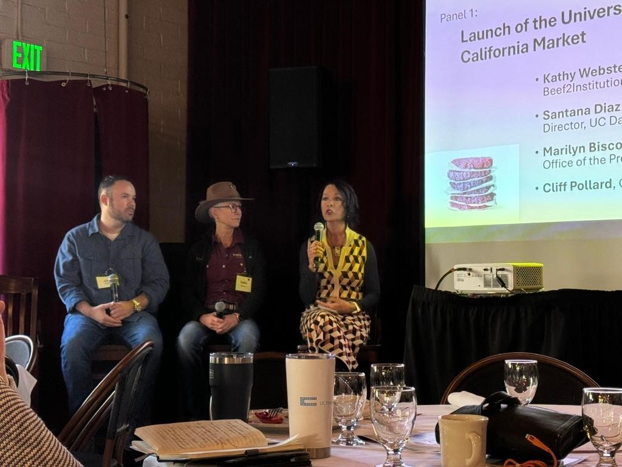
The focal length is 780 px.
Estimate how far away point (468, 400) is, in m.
1.54
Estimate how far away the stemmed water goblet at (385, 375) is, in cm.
144.9
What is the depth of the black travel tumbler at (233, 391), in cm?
140.3
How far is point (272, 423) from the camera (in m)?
1.39
